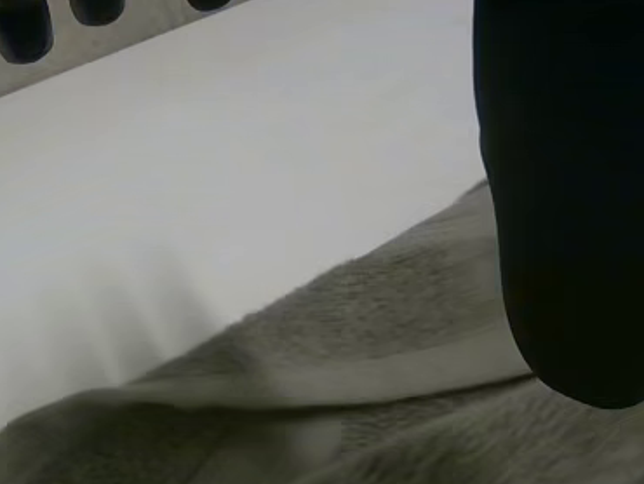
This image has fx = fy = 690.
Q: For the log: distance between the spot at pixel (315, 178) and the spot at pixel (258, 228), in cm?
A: It's about 4.9 cm.
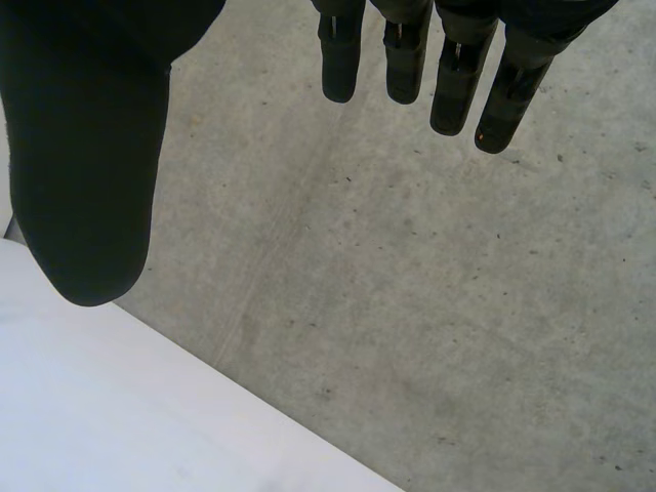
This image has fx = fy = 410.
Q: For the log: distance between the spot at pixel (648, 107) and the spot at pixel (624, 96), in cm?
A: It's about 3.6 cm.
